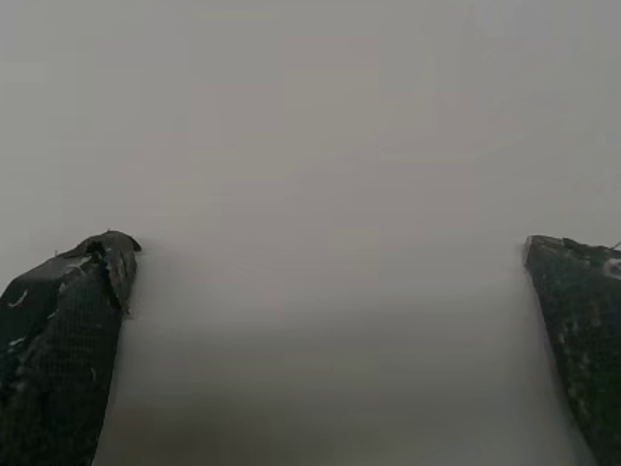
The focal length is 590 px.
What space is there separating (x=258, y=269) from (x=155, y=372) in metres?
0.026

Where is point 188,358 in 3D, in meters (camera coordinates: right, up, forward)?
(-0.021, -0.022, 0.101)

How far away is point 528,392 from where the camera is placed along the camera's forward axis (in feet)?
0.327

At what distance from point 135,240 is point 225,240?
0.017 meters

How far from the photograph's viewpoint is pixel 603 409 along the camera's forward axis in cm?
7.9

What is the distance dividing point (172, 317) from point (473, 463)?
56 mm

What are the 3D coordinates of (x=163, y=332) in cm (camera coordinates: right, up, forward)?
(-2.6, -1.8, 10.4)

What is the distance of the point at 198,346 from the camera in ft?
0.336

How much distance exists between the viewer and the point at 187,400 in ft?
0.321

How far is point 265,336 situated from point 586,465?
0.181 feet

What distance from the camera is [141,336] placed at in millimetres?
103

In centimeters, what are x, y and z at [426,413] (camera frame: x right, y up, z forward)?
(1.9, -2.9, 9.8)

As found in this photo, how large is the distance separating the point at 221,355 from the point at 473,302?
0.046m

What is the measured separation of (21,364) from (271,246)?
5.6 cm

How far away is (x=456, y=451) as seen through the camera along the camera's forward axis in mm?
95

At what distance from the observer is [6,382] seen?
6.1 cm

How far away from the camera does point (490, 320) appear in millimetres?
106

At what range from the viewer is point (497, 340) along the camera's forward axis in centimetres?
10.4
